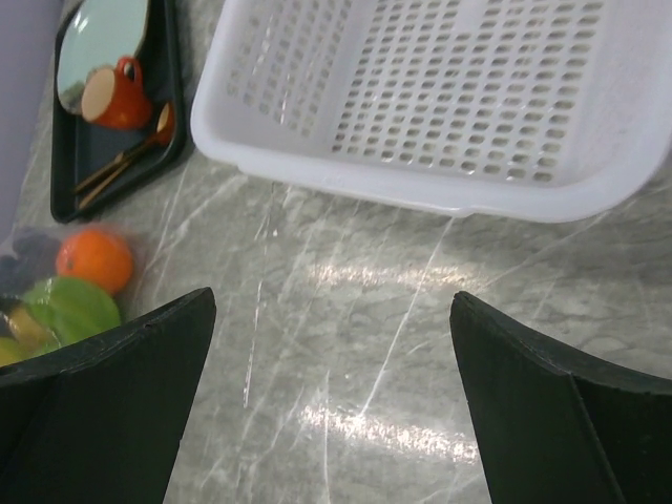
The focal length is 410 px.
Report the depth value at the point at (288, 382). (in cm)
32.6
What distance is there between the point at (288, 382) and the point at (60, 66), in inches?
22.6
